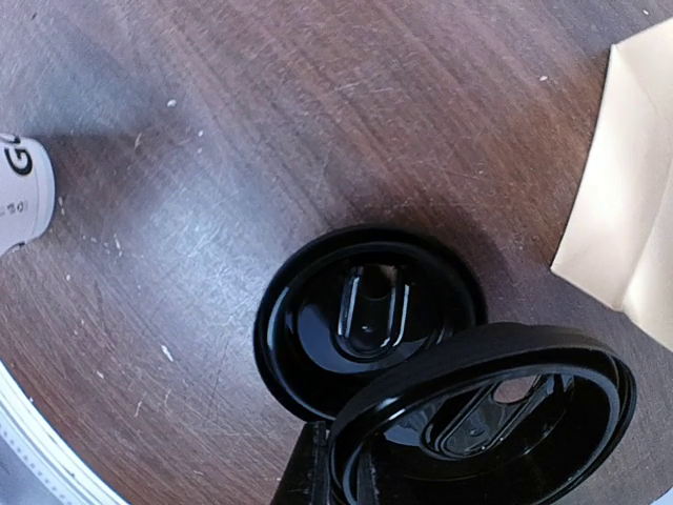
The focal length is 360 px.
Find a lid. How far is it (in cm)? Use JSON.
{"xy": [368, 297], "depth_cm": 13.9}
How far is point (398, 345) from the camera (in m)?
0.144
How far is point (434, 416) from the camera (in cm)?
9.1
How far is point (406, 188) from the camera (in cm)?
13.9
